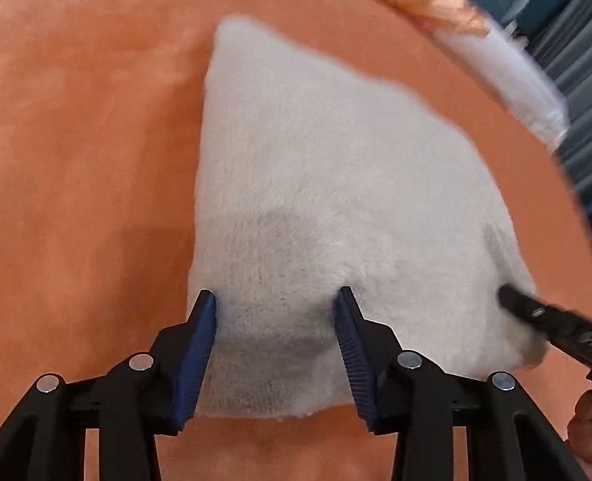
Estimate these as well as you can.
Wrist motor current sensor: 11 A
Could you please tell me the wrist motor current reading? 11 A
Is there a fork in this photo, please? No, there isn't.
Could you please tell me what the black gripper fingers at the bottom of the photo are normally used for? They are normally used for grasping and holding objects.
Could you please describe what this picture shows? A folded, cream-coloured piece of soft fabric lies on an orange surface, with black gripper fingers in front of it and another dark tool tip touching it from the right.
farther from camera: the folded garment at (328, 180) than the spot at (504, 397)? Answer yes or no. yes
